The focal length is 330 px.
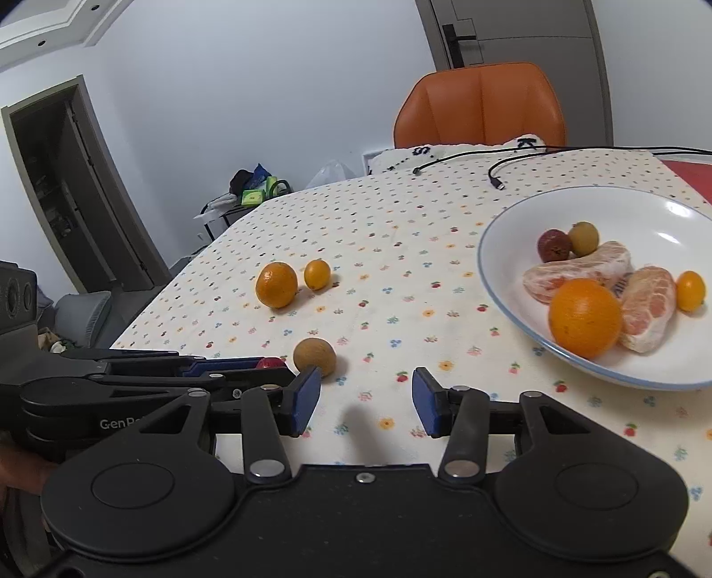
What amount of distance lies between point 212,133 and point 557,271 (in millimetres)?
2229

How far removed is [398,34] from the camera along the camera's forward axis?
1.252 m

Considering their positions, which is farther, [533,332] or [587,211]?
[587,211]

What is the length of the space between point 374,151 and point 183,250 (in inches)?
73.35

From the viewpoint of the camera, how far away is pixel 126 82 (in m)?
1.623

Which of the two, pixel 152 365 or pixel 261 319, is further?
pixel 261 319

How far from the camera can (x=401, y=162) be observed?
80.3cm

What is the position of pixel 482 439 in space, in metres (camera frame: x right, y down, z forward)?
(0.026, 0.033, 0.067)

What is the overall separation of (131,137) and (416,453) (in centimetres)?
291.7

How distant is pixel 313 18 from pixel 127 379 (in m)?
1.867

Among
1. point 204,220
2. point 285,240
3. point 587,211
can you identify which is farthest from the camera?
point 204,220

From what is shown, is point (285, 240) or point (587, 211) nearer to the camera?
point (587, 211)

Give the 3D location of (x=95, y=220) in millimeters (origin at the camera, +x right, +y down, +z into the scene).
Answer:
(-2457, -664, 2220)

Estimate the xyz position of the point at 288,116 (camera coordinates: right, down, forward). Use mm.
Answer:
(-442, -1008, 1660)

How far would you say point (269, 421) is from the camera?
0.074 metres

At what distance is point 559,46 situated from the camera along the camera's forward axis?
3.416 ft

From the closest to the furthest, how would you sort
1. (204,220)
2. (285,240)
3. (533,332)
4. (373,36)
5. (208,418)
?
(208,418)
(533,332)
(285,240)
(373,36)
(204,220)

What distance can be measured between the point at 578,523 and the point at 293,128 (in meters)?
1.982

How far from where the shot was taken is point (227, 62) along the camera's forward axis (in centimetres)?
149.2

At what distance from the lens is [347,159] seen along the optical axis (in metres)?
1.752

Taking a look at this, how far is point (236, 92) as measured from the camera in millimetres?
1610

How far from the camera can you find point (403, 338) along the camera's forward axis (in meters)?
0.211

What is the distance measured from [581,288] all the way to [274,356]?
20.2 cm
